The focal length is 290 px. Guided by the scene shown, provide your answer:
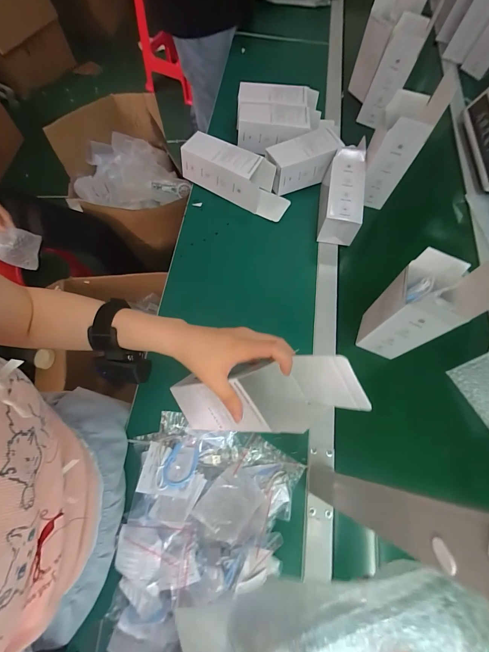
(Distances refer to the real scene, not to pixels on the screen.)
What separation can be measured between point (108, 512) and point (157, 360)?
0.213 meters

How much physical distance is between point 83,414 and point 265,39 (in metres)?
1.165

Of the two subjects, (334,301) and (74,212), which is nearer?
(334,301)

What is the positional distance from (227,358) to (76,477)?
193mm

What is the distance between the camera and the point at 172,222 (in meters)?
0.972

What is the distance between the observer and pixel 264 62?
911 millimetres

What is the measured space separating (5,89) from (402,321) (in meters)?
2.357

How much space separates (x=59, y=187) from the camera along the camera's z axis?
5.605 ft

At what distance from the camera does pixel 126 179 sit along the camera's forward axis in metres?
1.100

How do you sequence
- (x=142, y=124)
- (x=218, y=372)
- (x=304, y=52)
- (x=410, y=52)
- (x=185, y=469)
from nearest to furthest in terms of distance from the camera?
1. (x=218, y=372)
2. (x=185, y=469)
3. (x=410, y=52)
4. (x=304, y=52)
5. (x=142, y=124)

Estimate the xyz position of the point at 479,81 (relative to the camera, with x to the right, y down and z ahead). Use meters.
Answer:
(0.738, -0.764, 0.923)

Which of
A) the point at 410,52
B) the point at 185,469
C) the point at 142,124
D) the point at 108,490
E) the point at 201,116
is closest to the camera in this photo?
the point at 108,490

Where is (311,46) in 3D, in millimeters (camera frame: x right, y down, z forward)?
(215, -887, 941)

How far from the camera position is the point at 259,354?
290mm

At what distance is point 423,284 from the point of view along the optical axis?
42.9 centimetres

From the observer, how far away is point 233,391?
0.305m

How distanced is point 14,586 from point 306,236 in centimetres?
62.1

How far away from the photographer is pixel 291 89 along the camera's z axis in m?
0.725

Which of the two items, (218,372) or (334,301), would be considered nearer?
(218,372)

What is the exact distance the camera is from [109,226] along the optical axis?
3.287 ft

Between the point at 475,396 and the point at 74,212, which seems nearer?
the point at 475,396

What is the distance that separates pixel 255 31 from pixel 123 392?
113.3 centimetres

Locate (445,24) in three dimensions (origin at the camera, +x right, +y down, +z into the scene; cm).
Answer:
(65.4, -97.9, 95.9)
